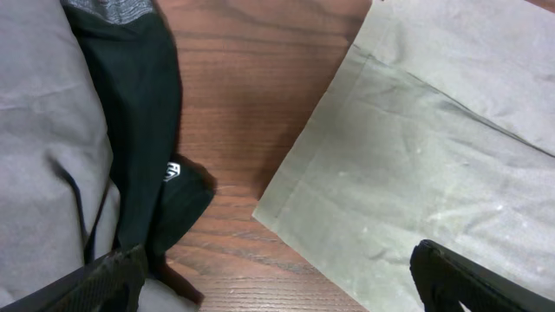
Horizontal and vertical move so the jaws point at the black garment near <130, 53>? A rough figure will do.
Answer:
Left by 127 millimeters, up by 47 millimeters
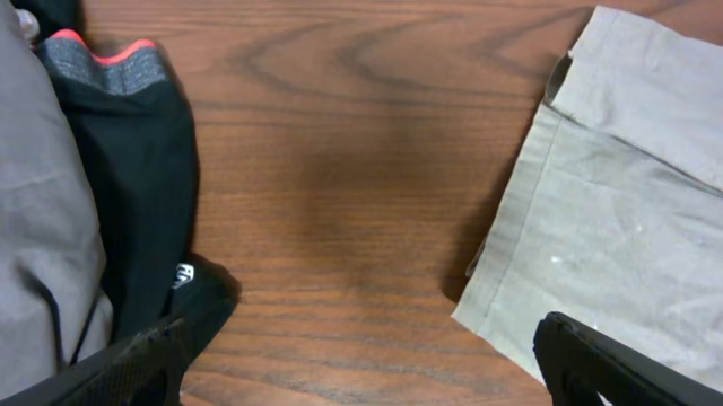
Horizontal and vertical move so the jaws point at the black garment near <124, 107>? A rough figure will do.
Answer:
Left by 170 millimeters, up by 20 millimeters
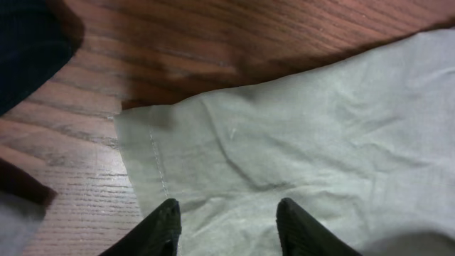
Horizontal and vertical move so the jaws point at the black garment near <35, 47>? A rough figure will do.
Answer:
Left by 81 millimeters, up by 61 millimeters
